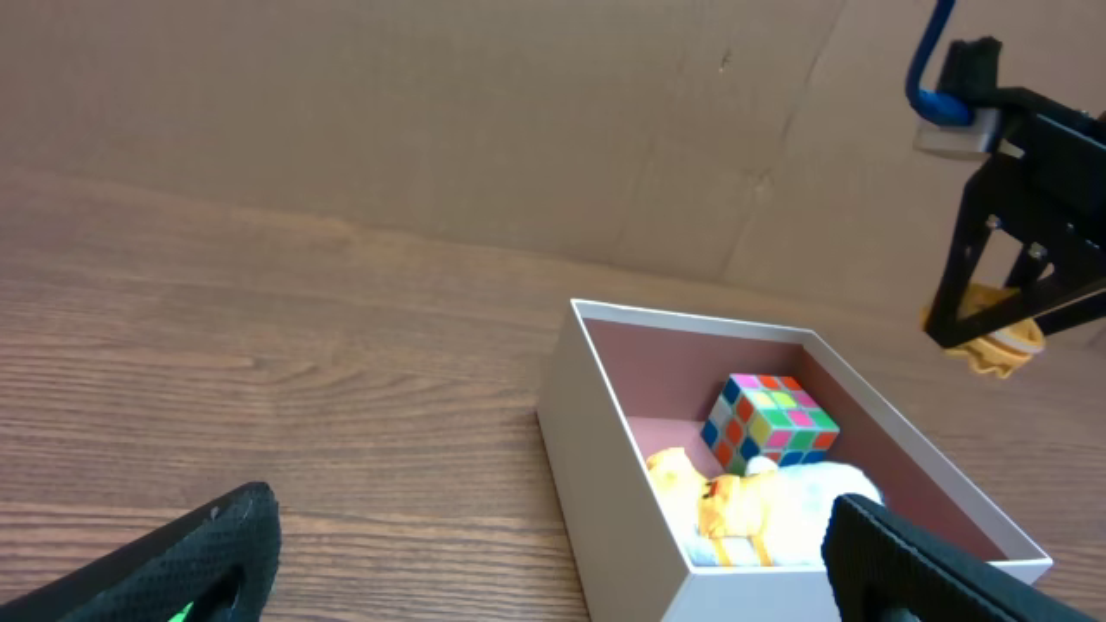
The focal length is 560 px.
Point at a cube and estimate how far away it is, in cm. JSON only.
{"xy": [769, 422], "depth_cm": 35.5}
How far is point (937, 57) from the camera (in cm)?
58.3
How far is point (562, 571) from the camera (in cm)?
28.7
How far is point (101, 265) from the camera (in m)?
0.408
